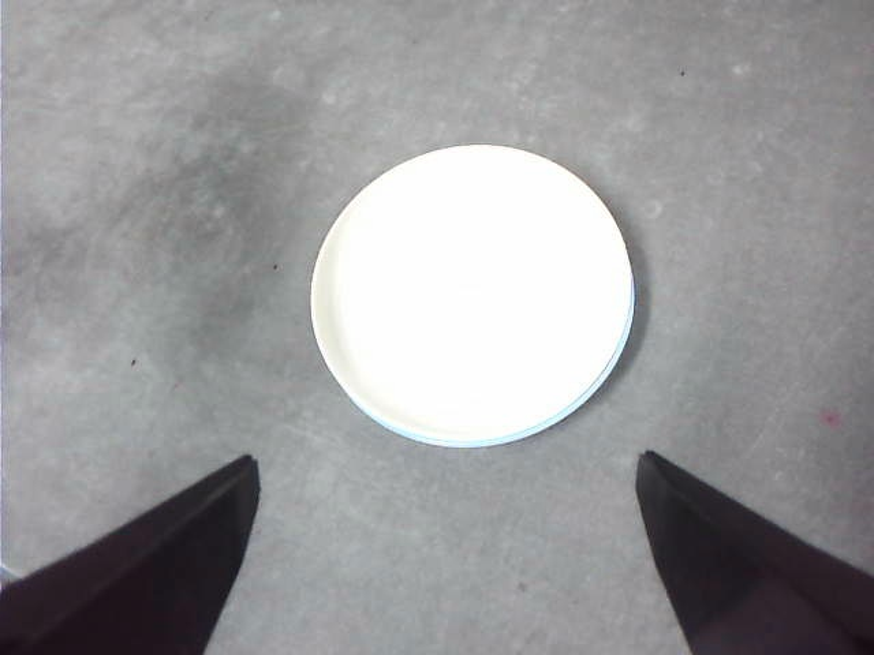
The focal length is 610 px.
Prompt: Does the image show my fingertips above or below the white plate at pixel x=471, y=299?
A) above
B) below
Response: B

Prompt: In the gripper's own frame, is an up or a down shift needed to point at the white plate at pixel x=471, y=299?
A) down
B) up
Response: A

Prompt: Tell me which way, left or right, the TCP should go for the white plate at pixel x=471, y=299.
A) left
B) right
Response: B

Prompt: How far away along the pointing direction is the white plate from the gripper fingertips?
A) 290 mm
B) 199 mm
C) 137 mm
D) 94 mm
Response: A

